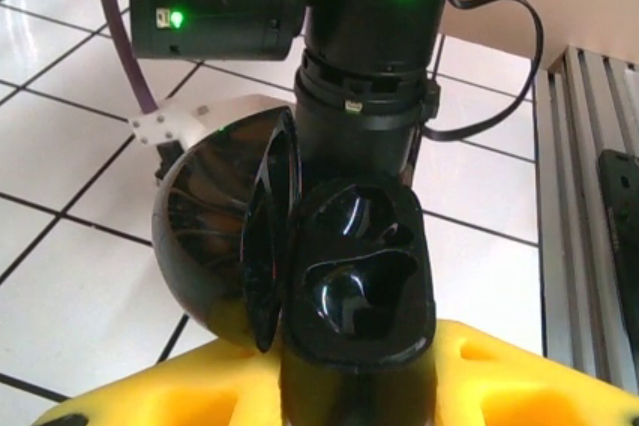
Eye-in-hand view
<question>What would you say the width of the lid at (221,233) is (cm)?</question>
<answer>1.9 centimeters</answer>
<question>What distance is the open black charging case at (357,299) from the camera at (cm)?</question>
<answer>8.1 centimeters</answer>
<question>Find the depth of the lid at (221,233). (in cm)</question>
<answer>7.1 centimeters</answer>
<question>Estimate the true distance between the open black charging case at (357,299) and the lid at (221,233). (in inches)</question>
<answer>0.9 inches</answer>
